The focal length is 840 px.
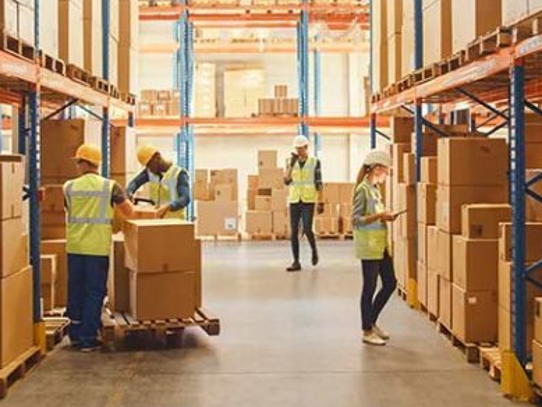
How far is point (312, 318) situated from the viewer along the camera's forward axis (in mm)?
9063

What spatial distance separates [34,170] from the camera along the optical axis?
23.5 ft

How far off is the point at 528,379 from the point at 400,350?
64.9 inches

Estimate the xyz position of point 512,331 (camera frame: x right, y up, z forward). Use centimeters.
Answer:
(177, -93, 626)

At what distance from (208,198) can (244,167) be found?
4.27 metres

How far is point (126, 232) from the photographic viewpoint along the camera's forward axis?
8005mm

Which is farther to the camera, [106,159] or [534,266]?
[106,159]

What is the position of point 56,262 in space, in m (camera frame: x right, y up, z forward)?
(-2.29, -0.63, 8.95)

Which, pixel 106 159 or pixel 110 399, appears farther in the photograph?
pixel 106 159

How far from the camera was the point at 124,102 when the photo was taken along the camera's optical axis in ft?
38.6

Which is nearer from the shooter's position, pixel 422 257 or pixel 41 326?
pixel 41 326

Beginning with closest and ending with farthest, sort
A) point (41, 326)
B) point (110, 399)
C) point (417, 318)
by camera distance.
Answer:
1. point (110, 399)
2. point (41, 326)
3. point (417, 318)

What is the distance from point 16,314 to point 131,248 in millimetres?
1435

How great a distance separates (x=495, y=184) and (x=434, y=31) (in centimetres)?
173

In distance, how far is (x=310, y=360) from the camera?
7.28 metres

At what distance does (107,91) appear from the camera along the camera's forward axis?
1050cm

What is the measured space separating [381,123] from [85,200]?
12554mm

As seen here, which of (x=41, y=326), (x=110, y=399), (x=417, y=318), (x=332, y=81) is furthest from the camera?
(x=332, y=81)

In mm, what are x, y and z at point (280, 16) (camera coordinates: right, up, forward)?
(194, 3751, 16587)

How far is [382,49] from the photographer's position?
39.0 feet

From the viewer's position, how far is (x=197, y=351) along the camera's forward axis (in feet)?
24.9

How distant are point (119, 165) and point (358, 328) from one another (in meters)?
4.28

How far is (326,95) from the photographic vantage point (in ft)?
69.5
